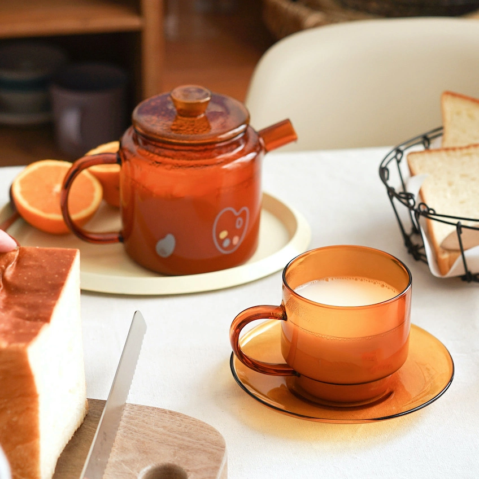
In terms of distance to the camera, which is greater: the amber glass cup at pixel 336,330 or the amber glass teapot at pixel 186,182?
The amber glass teapot.
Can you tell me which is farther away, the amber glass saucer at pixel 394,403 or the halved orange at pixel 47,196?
The halved orange.
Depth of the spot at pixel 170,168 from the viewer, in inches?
28.5 in.
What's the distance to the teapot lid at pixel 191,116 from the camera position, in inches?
29.0 in.
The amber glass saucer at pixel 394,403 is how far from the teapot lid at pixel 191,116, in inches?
10.3 in.
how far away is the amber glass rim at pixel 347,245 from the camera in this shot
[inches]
25.7 in.
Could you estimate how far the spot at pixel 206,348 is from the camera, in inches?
27.4 in.
